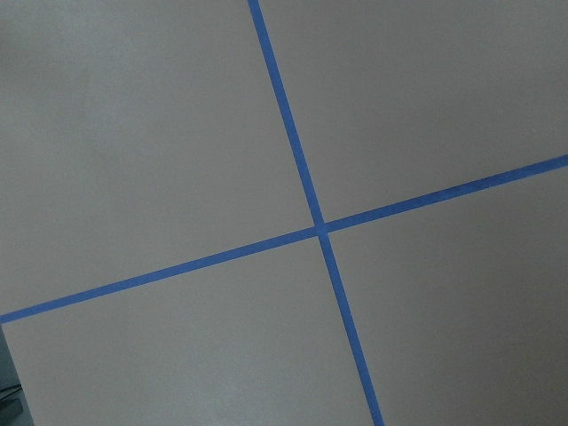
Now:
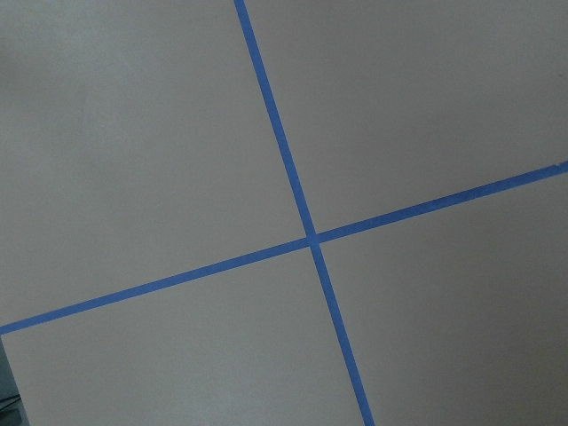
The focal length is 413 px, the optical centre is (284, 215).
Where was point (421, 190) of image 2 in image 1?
[433, 178]
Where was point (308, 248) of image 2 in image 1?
[316, 238]
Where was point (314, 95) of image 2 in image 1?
[324, 79]
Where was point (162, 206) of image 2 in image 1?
[167, 193]
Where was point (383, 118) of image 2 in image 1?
[396, 104]
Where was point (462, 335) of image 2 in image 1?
[474, 327]
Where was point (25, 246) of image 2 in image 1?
[26, 233]
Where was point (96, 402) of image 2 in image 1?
[98, 393]
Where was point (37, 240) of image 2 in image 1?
[38, 228]
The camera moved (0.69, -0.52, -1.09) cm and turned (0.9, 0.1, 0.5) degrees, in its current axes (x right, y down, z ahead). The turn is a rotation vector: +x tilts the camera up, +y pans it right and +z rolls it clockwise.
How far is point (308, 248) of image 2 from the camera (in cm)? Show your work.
In image 1: (316, 238)
Lens distortion: small
With the camera's turn undone = (316, 238) rotated by (-0.9, -0.1, -0.5) degrees = (316, 244)
Shift in x = 316 - 308 = 8 px, too small to triangulate
Depth by eye ≈ 41.7 cm
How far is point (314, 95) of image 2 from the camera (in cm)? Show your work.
In image 1: (324, 79)
Lens distortion: small
With the camera's turn undone = (324, 79) rotated by (-0.9, -0.1, -0.5) degrees = (322, 86)
Shift in y = 86 - 95 = -9 px, too small to triangulate
Depth by eye ≈ 40.5 cm
